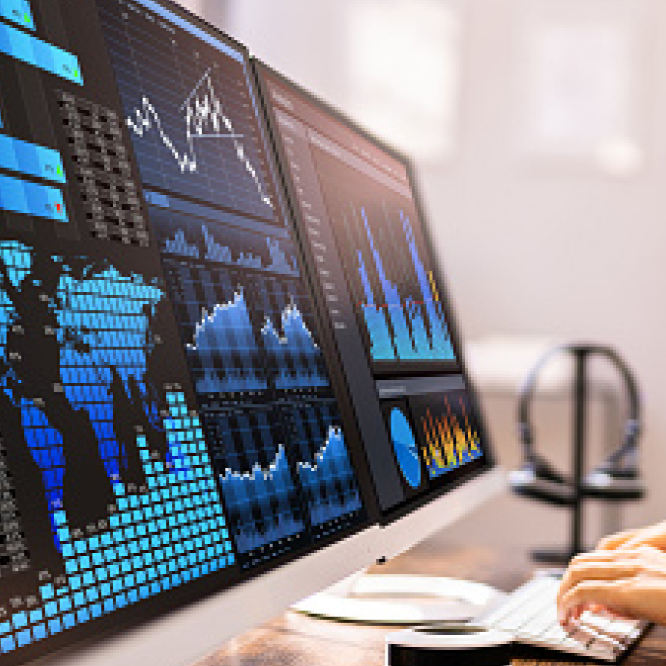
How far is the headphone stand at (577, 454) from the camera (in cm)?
167.9
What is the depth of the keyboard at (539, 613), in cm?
94.1
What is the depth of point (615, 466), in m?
1.648
